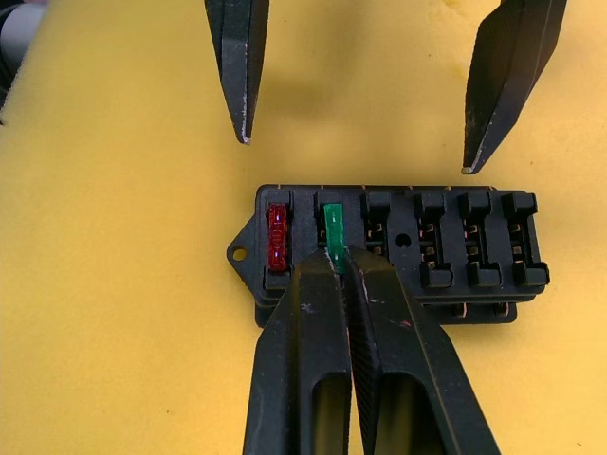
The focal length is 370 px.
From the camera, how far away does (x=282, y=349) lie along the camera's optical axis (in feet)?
0.208

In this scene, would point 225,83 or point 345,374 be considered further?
point 225,83

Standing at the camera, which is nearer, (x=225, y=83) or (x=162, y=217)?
(x=225, y=83)

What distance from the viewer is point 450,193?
12.5 centimetres

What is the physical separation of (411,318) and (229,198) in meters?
0.092

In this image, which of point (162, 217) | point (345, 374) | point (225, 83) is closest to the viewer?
point (345, 374)

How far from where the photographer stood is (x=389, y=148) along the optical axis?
0.152 m

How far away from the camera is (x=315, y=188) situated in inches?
4.96

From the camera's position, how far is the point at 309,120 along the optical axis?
0.152m

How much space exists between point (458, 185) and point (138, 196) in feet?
0.406

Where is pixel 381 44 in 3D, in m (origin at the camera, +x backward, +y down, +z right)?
(-0.163, -0.080, 0.034)

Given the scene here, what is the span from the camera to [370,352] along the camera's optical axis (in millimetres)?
62

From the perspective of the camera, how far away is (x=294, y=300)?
71mm

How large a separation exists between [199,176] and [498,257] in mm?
107

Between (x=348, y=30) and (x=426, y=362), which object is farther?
(x=348, y=30)

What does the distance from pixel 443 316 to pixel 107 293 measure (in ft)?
0.384

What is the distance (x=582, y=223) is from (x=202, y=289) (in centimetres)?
14.9

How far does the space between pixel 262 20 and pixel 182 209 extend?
70 mm

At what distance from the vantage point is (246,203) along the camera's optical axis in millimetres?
141

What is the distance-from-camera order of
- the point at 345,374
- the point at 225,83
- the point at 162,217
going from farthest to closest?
the point at 162,217, the point at 225,83, the point at 345,374

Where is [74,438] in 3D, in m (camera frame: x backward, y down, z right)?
(-0.120, 0.067, -0.074)

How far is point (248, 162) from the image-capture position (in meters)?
0.145

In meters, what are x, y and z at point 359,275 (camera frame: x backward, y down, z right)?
(-0.078, 0.010, 0.011)
